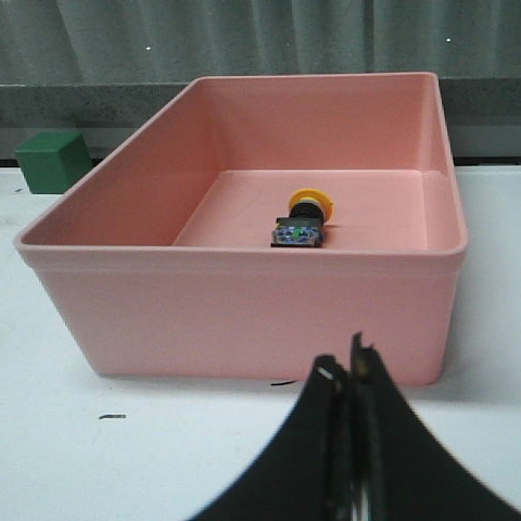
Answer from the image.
sideways alignment to the pink bin @ <152, 257>: 10.0 cm to the left.
the pink bin @ <152, 257> forward distance from tips along the gripper's pointing direction: 15.8 cm.
